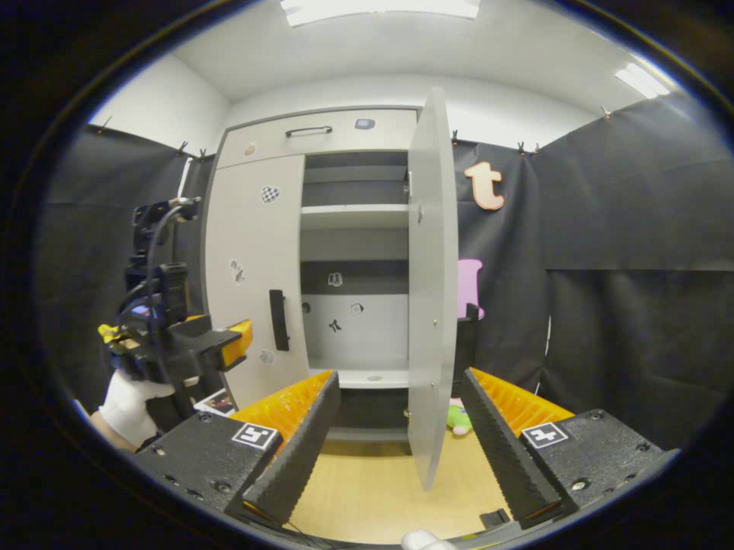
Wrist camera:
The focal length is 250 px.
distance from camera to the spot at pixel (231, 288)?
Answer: Looks like 49.6 cm.
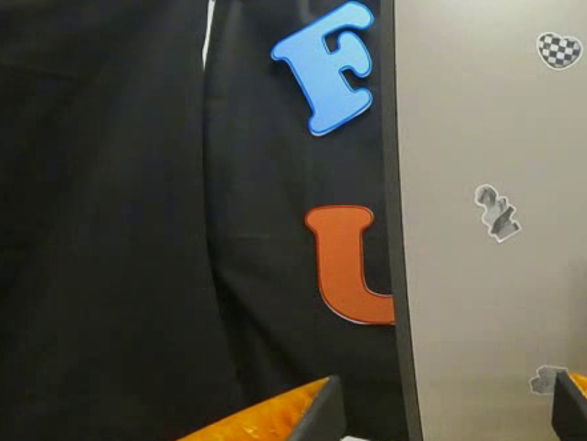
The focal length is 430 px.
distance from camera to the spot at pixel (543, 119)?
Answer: Looks like 35.3 cm.
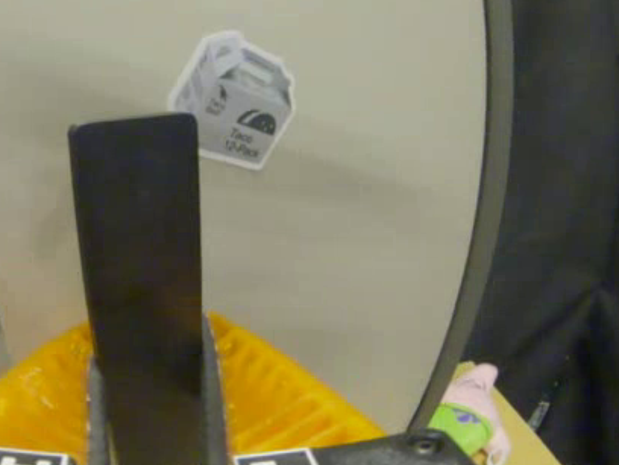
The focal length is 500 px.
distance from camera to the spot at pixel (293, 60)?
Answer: Looks like 17.4 cm.
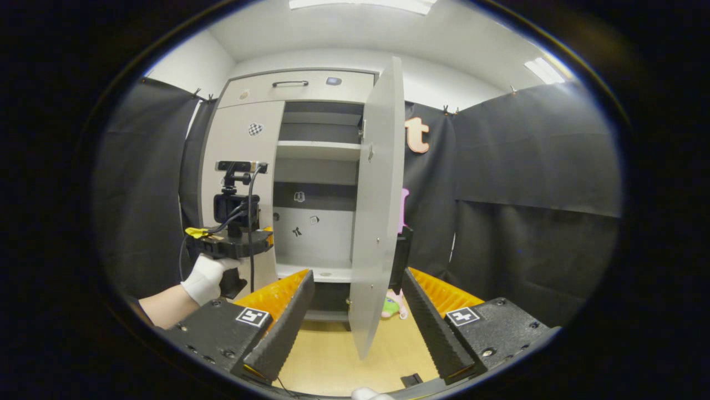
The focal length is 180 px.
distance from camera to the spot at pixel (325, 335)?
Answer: Looks like 54.5 cm.
